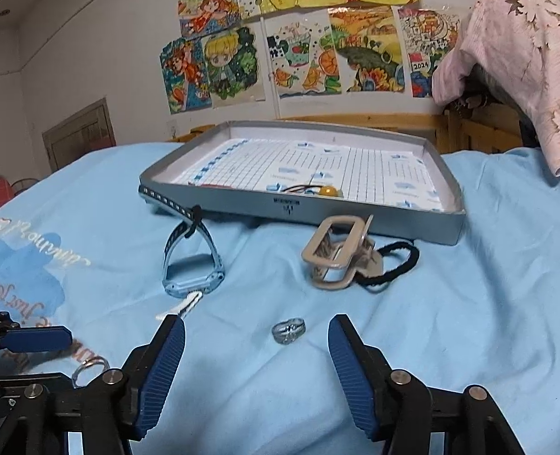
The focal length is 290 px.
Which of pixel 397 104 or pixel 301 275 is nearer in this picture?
pixel 301 275

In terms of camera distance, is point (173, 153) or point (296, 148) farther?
point (296, 148)

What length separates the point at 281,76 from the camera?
3.479 ft

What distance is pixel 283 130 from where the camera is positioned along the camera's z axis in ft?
1.54

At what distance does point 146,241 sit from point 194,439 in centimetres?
23.3

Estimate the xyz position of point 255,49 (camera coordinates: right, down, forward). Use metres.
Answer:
(-0.086, -0.749, 1.032)

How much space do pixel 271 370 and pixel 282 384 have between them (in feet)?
0.04

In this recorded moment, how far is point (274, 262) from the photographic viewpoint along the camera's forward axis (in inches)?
9.11

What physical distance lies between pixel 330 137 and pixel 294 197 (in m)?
0.25

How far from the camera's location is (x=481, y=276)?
6.42 inches

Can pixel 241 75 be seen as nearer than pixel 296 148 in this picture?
No

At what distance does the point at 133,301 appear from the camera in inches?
8.68

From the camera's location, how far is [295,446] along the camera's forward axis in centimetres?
9.3

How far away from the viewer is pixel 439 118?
0.91 m

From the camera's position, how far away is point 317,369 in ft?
0.42

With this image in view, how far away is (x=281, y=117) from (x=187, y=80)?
0.49m

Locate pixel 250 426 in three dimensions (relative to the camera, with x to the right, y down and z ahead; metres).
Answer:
(-0.011, 0.086, 0.102)
